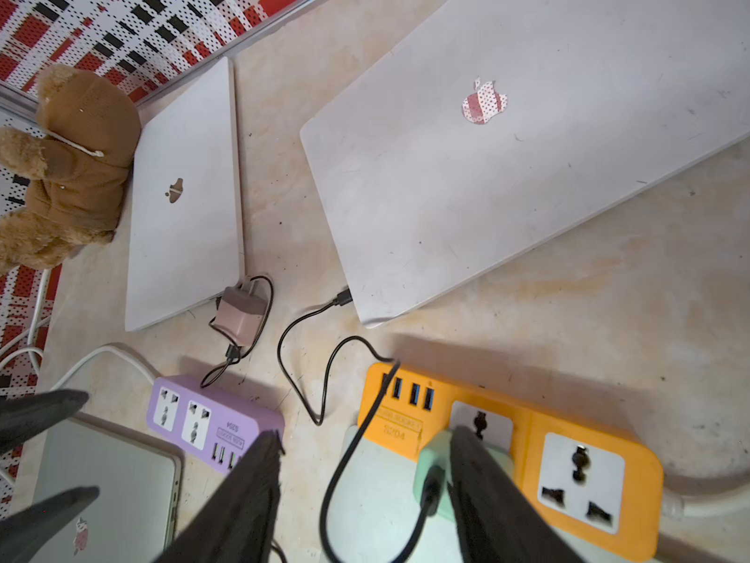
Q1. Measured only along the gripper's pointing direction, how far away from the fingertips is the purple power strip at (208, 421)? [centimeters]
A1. Looks like 13.9 cm.

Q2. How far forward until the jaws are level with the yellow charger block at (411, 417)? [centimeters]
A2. About 8.3 cm, forward only.

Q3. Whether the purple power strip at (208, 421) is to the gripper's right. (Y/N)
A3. N

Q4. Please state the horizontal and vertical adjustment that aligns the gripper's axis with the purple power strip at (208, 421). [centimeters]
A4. The in-plane displacement from the gripper axis to the purple power strip at (208, 421) amounts to 13.9 cm to the left and 15.0 cm down.

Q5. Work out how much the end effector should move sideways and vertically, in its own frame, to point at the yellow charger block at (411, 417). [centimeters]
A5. Move 3.3 cm to the right and 7.9 cm down.

